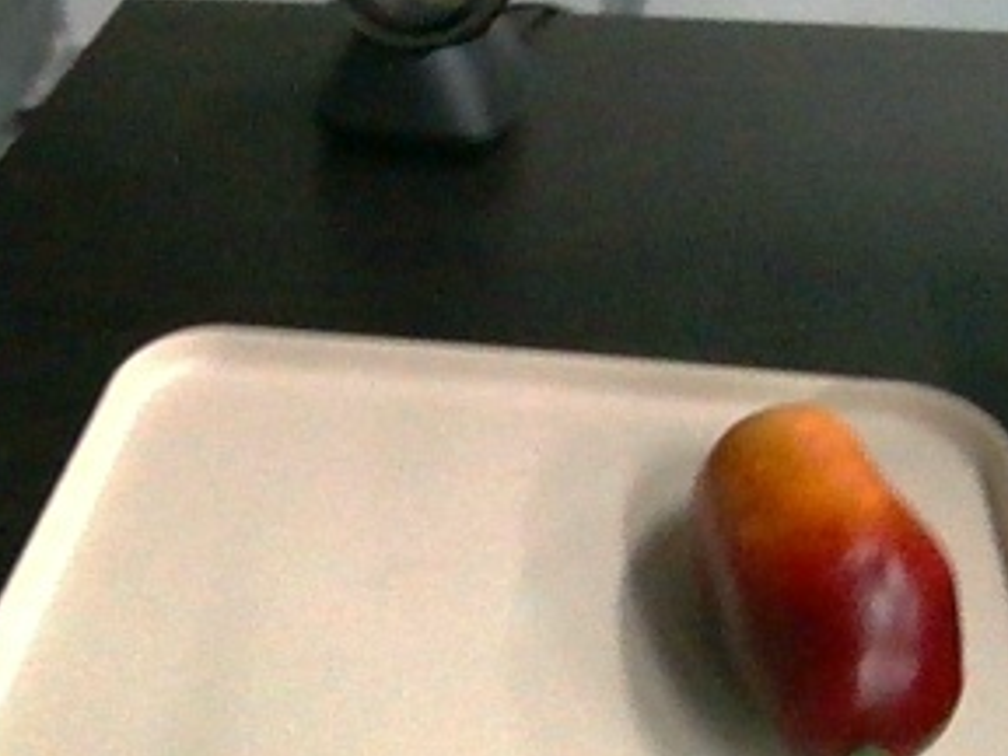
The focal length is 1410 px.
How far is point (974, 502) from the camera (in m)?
0.447
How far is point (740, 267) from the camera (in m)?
0.566
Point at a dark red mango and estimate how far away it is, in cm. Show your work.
Pixel: (834, 579)
Edges: (727, 639), (933, 535)
Apparent size = √((933 - 727)² + (639 - 535)²) = 231 px
True size ≈ 6.0 cm
Depth = focal length · true size / apparent size = 1410 · 6.0 / 231 = 36.6 cm
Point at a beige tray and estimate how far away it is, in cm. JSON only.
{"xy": [348, 656], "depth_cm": 41.0}
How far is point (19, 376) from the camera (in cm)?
52.5
